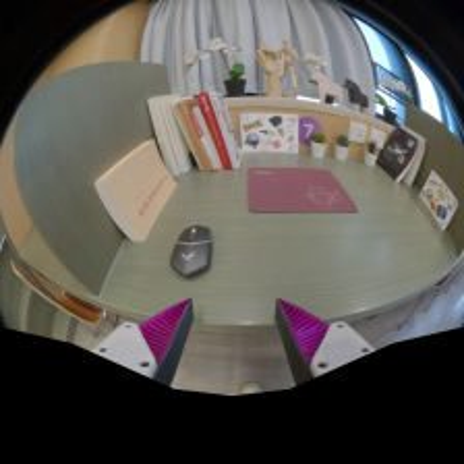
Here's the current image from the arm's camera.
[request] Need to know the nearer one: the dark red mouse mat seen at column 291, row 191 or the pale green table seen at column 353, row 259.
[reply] the pale green table
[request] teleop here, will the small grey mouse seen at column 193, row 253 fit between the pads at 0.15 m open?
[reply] yes
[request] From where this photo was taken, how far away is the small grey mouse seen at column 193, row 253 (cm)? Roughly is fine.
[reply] 27 cm
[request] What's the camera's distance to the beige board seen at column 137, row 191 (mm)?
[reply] 336 mm
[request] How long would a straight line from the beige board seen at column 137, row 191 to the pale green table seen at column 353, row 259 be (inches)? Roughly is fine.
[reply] 17 in
